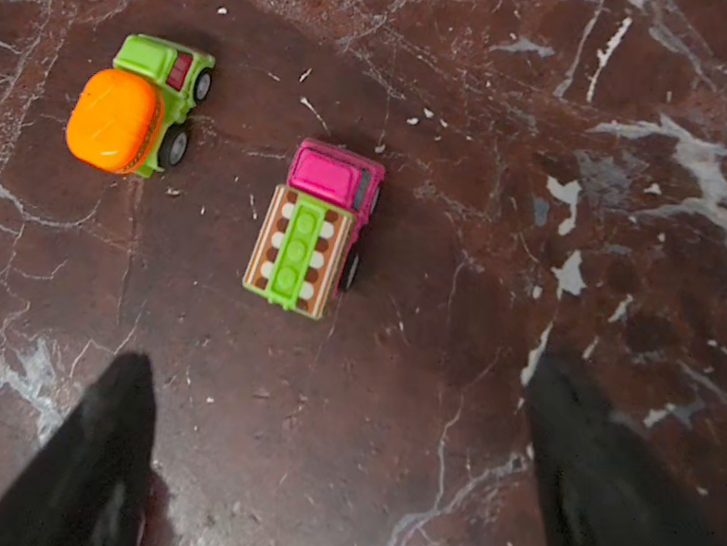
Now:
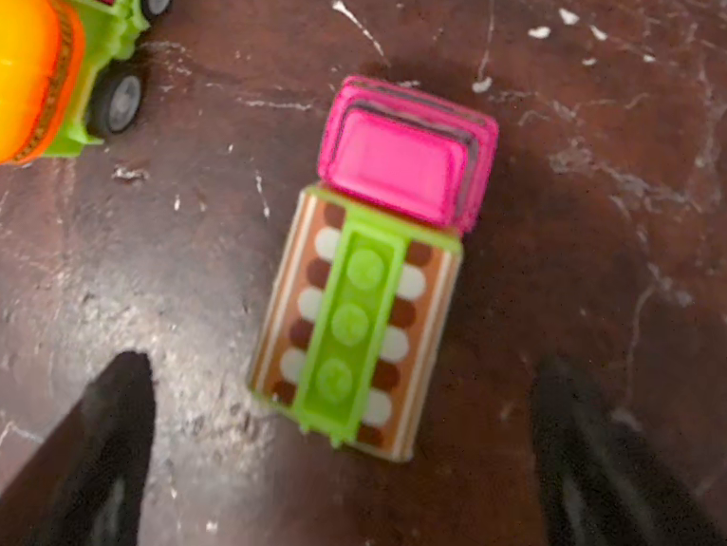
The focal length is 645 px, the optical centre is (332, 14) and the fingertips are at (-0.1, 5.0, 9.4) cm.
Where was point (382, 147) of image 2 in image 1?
[318, 167]
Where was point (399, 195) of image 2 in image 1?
[324, 189]
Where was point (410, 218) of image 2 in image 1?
[329, 201]
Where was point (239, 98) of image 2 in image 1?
[243, 150]
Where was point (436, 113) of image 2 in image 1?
[351, 157]
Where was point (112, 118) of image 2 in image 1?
[171, 156]
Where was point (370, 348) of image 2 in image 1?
[305, 261]
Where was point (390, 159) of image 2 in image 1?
[322, 172]
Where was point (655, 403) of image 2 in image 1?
[461, 326]
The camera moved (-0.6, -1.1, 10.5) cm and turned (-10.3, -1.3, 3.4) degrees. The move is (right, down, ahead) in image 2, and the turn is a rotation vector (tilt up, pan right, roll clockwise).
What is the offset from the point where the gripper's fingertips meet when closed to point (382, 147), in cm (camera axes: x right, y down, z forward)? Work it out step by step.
Match in image 1: (318, 167)
Lens distortion: small, but non-square pixels can throw off triangulation
Depth by eye ≈ 9.9 cm
Right of the camera ≈ 0.8 cm
Down from the camera ≈ 1.9 cm
Offset = (right, down, depth) − fingertips = (0.8, 1.9, 9.9) − (-0.1, 5.0, 9.4) = (0.9, -3.1, 0.5) cm
If I closed now, would that point be between the fingertips? no
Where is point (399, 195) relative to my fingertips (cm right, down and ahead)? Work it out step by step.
Match in image 1: (324, 189)
Lens distortion: small
With the camera's turn undone = (324, 189) rotated by (10.3, 1.3, -3.4) degrees = (345, 69)
Disparity in y = 69 − 195 = -126 px
Pixels from centre = 69 − 14 = 55 px
Depth = (focal length × move down − pixels from centre × move ahead) / disparity = (645 × (-1.1) − 55 × 10.5) / (-126) = (-709.5 − 577.5) / (-126) = -1287 / (-126) = 10.2 cm
Right of the camera ≈ 1.1 cm
Down from the camera ≈ 2.7 cm
Offset = (right, down, depth) − fingertips = (1.1, 2.7, 10.2) − (-0.1, 5.0, 9.4) = (1.2, -2.3, 0.8) cm
If I closed now, would that point be between the fingertips? no
